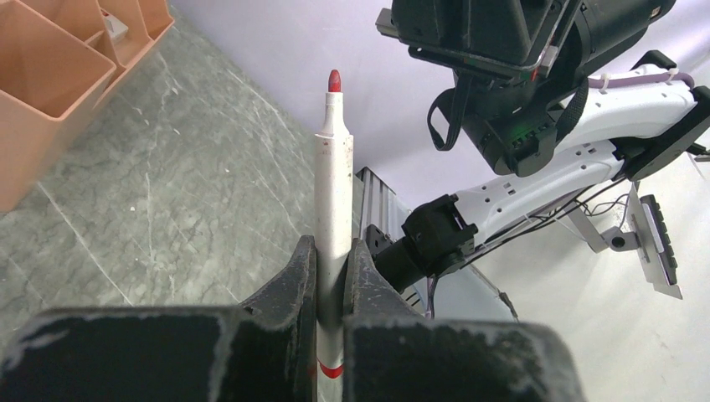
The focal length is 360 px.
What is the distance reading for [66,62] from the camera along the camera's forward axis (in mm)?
248

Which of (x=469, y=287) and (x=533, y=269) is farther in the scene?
(x=533, y=269)

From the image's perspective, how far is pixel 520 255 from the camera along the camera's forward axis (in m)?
1.082

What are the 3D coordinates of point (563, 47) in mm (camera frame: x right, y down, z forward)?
(131, -98, 225)

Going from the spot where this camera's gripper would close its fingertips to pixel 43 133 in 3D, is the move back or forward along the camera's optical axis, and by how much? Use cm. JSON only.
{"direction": "forward", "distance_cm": 4.6}

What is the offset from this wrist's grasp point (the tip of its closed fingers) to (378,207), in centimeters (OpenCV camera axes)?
(5.1, -1.0, 53.3)

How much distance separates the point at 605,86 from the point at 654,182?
0.830m

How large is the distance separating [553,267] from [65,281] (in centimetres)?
120.7

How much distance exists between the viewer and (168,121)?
0.395 metres

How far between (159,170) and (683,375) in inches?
78.93

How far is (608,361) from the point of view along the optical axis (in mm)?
1397

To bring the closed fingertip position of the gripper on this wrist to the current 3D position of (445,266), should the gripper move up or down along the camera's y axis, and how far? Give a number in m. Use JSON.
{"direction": "down", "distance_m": 0.060}

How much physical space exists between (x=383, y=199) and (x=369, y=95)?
20.2 centimetres

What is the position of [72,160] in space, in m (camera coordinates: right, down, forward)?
(-0.224, -0.034, 0.284)

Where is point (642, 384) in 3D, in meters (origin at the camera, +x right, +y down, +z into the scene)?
(1.196, 0.752, 1.482)

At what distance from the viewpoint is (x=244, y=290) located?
0.334 meters

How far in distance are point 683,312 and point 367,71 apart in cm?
139.6

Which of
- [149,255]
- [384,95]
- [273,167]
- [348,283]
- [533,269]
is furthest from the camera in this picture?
[533,269]

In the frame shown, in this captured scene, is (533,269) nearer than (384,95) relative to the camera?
No

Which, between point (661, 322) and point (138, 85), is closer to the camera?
point (138, 85)

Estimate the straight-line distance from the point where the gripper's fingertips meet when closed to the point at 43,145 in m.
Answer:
0.185

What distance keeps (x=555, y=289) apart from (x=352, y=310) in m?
1.298

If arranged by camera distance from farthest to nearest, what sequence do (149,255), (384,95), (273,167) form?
(384,95) > (273,167) > (149,255)

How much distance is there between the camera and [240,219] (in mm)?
387

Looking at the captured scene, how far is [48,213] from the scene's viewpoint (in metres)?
0.247

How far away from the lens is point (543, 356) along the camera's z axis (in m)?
0.032

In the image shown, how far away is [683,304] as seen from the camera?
120.7cm
